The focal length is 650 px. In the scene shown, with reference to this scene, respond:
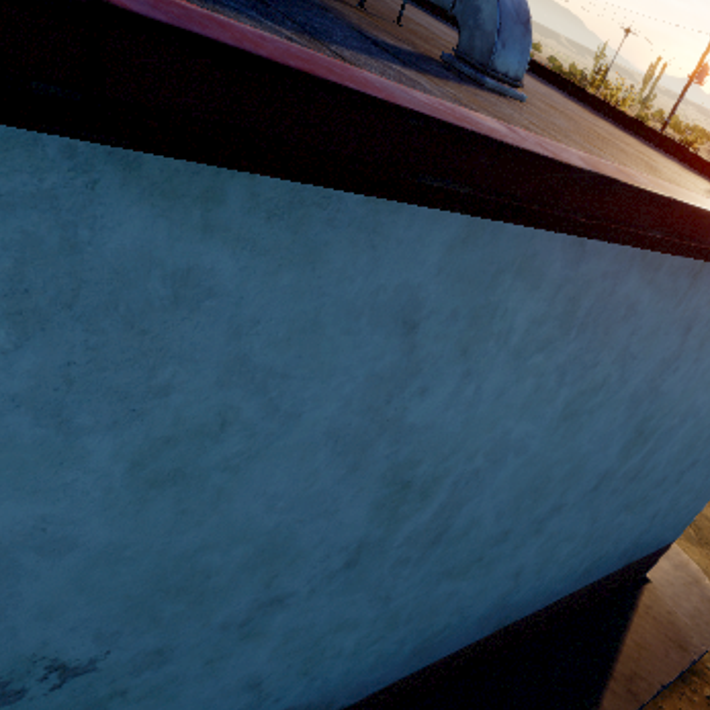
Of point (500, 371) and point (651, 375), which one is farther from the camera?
point (651, 375)

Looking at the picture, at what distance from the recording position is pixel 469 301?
8.91 ft

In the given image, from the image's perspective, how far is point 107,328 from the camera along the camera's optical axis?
1.95 meters

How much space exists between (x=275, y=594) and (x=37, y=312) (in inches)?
77.9

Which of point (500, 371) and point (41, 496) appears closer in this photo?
point (41, 496)

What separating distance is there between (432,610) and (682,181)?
4.42 meters

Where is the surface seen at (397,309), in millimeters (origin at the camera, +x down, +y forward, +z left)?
(-159, 2516, -174)

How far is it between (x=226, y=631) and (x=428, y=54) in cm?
443

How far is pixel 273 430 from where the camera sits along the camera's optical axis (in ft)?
8.35

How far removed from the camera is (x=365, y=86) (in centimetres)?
194

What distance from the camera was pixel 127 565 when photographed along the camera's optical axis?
256 cm

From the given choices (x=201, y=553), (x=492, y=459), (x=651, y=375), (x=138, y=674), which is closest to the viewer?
(x=201, y=553)

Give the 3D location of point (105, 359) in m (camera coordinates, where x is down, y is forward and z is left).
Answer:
(0.03, 2.00, 0.68)

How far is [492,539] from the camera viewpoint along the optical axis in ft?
14.6

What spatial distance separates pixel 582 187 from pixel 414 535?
2144mm

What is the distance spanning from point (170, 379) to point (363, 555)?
5.94 feet

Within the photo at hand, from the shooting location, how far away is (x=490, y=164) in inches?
86.9

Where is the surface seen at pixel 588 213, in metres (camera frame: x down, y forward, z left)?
(-0.57, 2.64, -0.95)

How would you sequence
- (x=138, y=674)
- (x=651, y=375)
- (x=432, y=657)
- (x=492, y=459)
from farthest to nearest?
(x=432, y=657)
(x=651, y=375)
(x=492, y=459)
(x=138, y=674)

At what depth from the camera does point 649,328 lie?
12.4 ft

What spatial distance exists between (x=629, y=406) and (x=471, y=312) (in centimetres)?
220

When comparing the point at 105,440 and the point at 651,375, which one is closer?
the point at 105,440

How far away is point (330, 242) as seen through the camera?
7.13 ft
